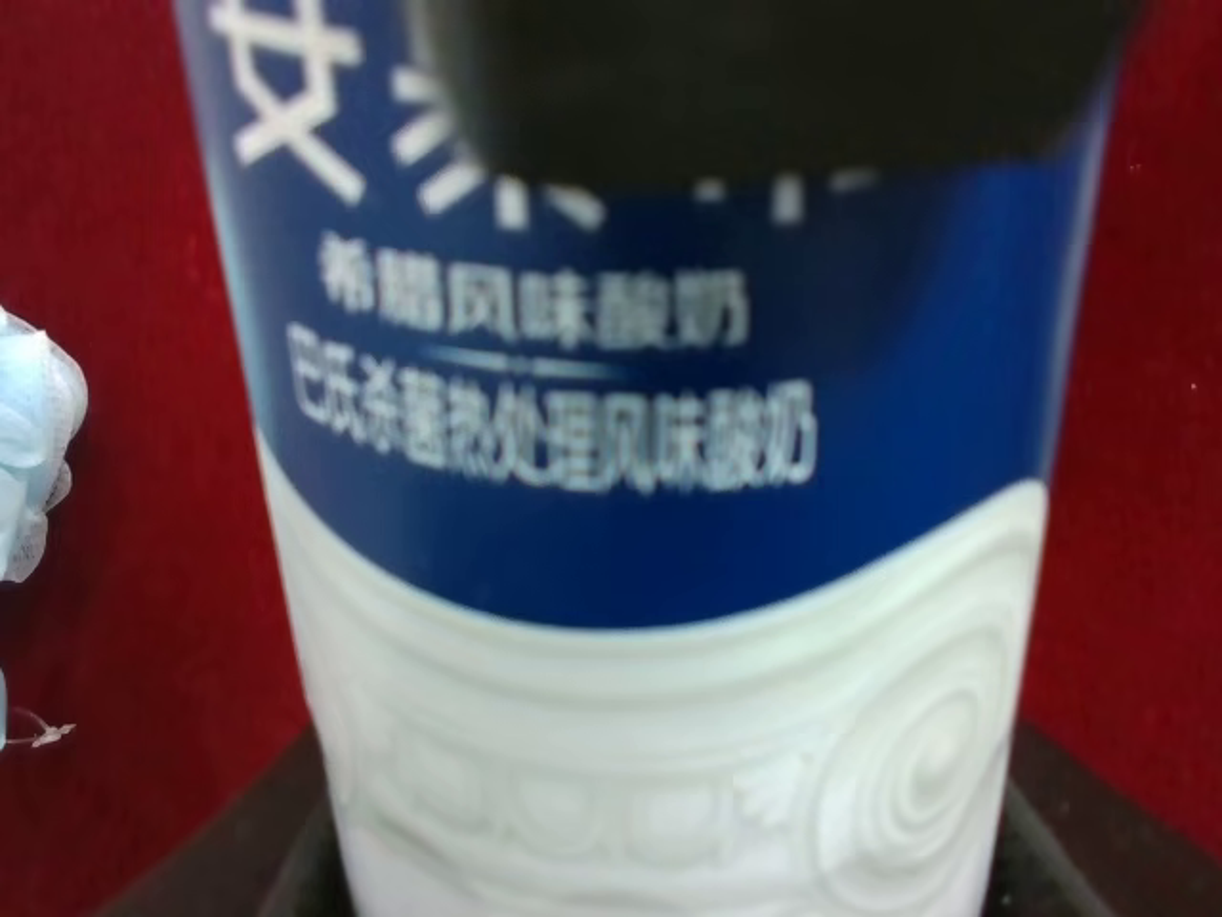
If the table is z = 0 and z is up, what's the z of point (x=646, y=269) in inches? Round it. Approximately 12 inches
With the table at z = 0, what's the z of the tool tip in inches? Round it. Approximately 9 inches
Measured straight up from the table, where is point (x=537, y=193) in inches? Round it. Approximately 12 inches
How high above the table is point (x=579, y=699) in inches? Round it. Approximately 12 inches
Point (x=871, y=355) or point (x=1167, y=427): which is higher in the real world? Point (x=871, y=355)
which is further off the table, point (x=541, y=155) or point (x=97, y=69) Point (x=541, y=155)
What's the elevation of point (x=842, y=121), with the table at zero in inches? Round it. Approximately 12 inches
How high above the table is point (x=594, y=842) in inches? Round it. Approximately 12 inches
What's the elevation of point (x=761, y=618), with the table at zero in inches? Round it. Approximately 12 inches
